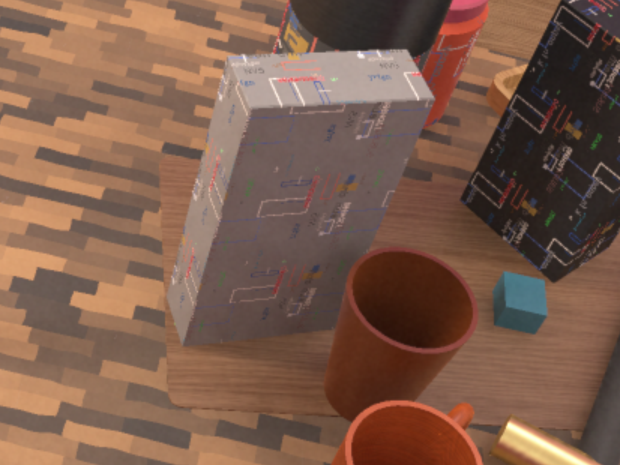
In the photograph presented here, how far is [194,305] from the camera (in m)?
0.642

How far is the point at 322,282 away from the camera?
0.666 metres

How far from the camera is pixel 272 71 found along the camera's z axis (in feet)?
1.834

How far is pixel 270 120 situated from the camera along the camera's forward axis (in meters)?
0.549

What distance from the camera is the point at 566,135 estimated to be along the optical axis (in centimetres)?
73.0

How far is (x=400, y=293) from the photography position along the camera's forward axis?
0.663m

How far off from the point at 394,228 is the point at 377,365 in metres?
0.185

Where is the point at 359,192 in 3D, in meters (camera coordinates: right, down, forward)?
(0.026, -0.021, 0.613)

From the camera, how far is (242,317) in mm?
666

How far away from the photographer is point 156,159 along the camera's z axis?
0.772 meters

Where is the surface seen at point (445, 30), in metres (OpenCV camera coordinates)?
(0.089, -0.134, 0.785)

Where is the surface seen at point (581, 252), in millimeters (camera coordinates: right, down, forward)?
(178, 14, 776)

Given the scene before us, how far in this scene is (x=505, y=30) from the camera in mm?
2661
